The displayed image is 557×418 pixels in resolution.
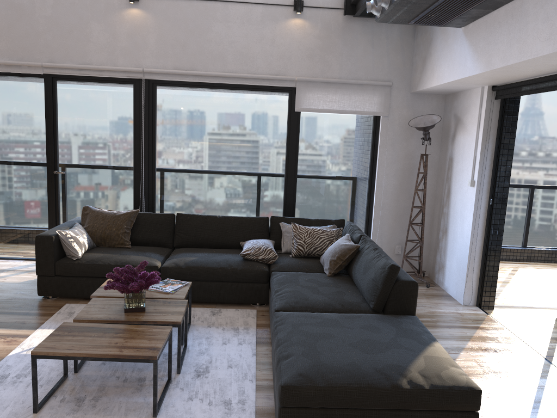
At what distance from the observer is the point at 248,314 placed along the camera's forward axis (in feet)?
13.5

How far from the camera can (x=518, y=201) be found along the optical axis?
666 centimetres

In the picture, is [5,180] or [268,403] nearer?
[268,403]

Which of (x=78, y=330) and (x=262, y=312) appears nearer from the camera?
(x=78, y=330)

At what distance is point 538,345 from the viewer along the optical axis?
3.85 m

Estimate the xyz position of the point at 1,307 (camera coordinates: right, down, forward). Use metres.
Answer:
(-2.30, 0.76, 4.02)

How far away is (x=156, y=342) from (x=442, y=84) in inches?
131

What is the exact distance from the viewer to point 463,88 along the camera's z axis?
460cm

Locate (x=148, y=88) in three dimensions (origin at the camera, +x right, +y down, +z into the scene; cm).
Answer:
(-140, -137, 517)

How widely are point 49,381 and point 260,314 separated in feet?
5.77

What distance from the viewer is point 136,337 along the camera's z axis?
8.95 feet

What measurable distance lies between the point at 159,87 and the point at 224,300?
2.48 meters

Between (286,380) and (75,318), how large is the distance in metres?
1.43

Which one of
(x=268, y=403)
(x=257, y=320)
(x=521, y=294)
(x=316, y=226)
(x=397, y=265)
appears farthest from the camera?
(x=521, y=294)

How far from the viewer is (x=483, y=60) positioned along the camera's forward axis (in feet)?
11.6

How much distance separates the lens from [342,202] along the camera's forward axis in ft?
18.1

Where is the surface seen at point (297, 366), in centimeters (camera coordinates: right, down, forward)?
(10, 76, 245)

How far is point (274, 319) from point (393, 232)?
2.73 meters

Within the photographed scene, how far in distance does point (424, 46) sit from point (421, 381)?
11.8ft

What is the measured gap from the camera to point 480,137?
14.5 feet

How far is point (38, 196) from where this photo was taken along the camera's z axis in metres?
5.35

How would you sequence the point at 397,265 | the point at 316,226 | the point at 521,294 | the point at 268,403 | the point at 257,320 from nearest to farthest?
the point at 268,403, the point at 397,265, the point at 257,320, the point at 316,226, the point at 521,294
